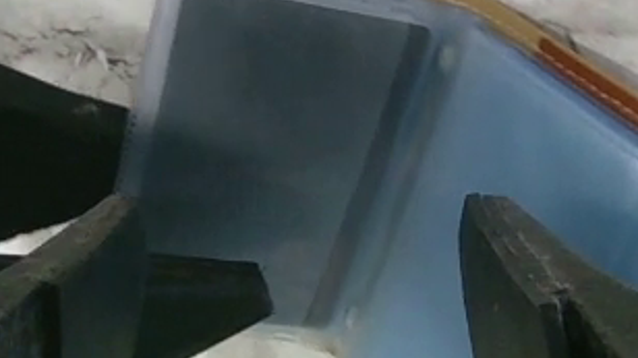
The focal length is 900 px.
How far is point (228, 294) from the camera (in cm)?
18.1
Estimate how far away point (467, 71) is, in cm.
18.7
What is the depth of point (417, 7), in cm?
19.4
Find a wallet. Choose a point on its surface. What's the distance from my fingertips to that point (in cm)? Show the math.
Where the fingertips would meet: pixel (305, 214), depth ≈ 14.9 cm
Wallet: pixel (355, 96), depth ≈ 19.3 cm
Forward = object depth − fingertip depth = 19.3 − 14.9 = 4.4 cm
Right of the fingertips ≈ 0.9 cm
Down from the fingertips ≈ -2.0 cm
Total distance = √(forward² + right² + down²) = √(4.4² + 0.9² + (-2.0)²) = 4.9 cm
